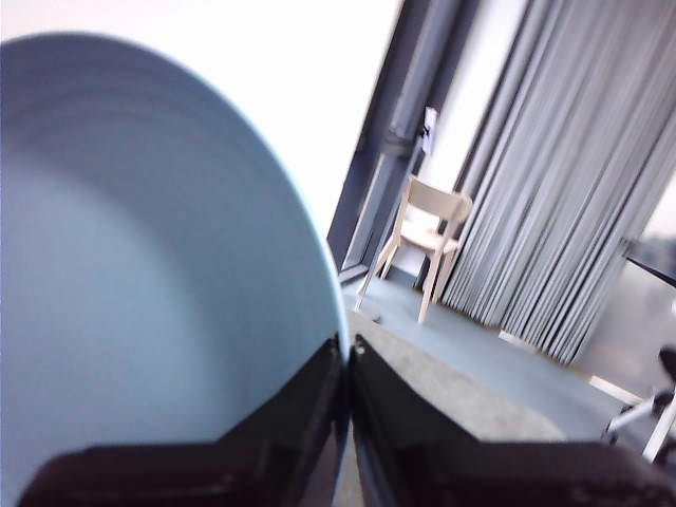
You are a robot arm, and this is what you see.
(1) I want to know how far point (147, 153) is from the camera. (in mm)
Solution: 160mm
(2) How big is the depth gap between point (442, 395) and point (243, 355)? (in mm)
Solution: 590mm
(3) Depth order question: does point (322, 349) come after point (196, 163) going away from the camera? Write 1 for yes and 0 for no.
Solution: 0
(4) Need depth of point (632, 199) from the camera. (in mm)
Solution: 3031mm
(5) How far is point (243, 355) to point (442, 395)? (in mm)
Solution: 646mm
